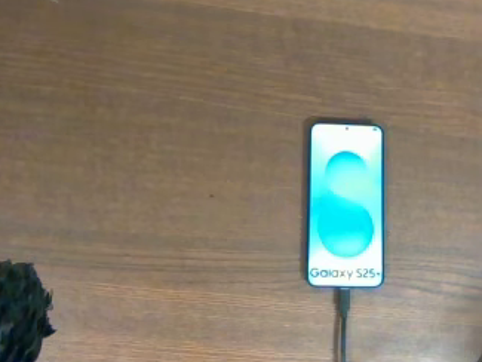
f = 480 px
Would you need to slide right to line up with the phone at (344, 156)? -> yes
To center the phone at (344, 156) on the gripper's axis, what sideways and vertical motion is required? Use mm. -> right 69 millimeters, down 173 millimeters
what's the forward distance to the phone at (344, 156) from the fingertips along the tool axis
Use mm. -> 344 millimeters
